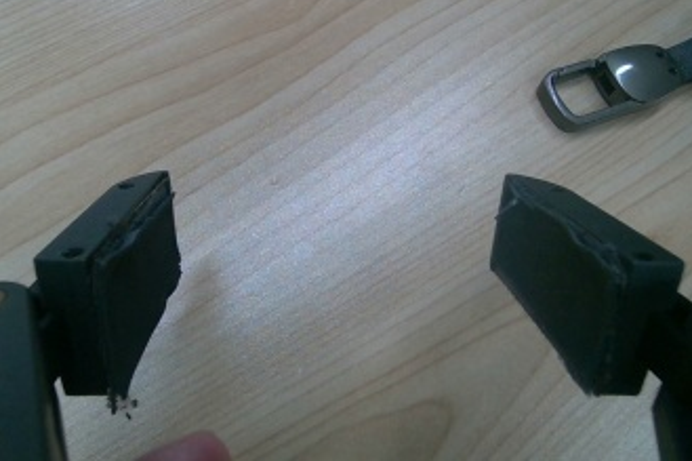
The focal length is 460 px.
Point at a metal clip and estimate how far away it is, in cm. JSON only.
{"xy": [634, 74], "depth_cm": 14.2}
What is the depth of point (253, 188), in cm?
13.3
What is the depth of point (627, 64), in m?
0.143
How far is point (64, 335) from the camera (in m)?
0.071
